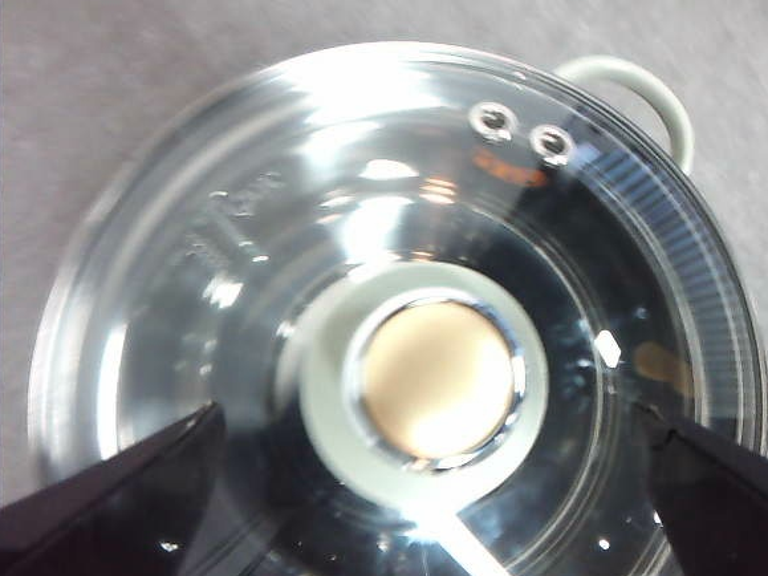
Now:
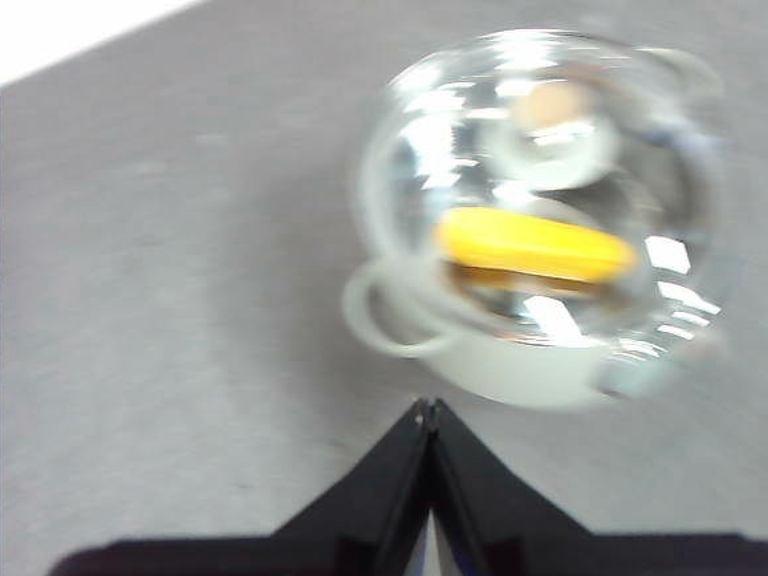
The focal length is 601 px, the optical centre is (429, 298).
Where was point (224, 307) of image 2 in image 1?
out of view
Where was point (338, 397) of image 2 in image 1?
out of view
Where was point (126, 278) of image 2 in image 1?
out of view
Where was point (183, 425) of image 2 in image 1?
out of view
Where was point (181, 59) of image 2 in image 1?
out of view
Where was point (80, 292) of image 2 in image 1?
out of view
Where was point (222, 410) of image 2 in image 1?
out of view
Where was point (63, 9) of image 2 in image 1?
out of view
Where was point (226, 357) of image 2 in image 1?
out of view
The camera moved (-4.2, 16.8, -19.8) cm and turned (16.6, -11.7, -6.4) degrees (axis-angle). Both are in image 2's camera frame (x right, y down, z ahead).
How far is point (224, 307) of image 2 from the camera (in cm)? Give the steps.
Match in image 1: out of view, so can't triangulate
Depth ~ 52.0 cm
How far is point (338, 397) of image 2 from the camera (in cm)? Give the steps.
Match in image 1: out of view, so can't triangulate
Depth ~ 47.6 cm
